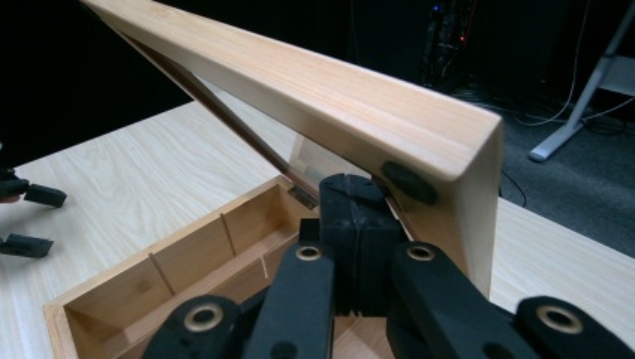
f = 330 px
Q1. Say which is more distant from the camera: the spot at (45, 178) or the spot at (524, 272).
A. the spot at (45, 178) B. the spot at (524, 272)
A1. A.

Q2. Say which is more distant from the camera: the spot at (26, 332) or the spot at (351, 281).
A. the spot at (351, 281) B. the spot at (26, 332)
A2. B.

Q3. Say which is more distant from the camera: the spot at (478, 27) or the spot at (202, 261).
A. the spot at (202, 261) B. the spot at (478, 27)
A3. B.

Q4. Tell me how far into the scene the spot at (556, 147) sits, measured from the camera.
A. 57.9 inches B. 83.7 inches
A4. A.

